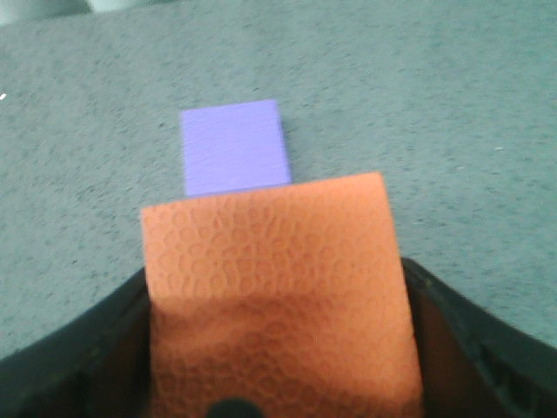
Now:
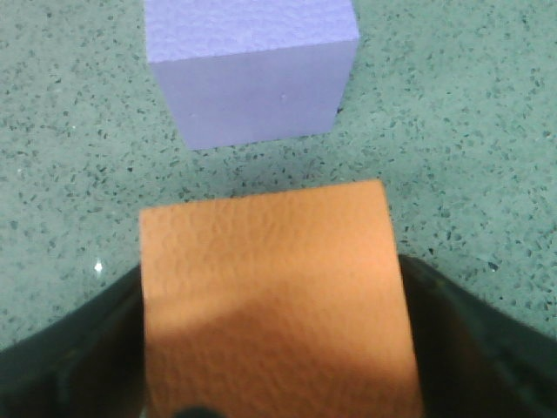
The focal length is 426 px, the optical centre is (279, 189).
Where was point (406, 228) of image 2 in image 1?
hidden
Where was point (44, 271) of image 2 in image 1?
hidden
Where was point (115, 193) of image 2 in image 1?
hidden
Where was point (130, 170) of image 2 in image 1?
hidden
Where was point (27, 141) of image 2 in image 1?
[111, 225]
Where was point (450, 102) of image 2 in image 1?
hidden
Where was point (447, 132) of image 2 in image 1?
hidden
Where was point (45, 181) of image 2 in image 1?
[121, 249]
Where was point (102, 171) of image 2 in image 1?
hidden
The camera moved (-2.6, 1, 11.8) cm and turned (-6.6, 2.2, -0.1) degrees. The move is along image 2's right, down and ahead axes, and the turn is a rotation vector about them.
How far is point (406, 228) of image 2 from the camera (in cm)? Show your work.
Same point in image 1: hidden, so can't triangulate
Depth ≈ 16.4 cm
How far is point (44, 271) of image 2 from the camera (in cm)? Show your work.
Same point in image 1: hidden, so can't triangulate
Depth ≈ 15.7 cm
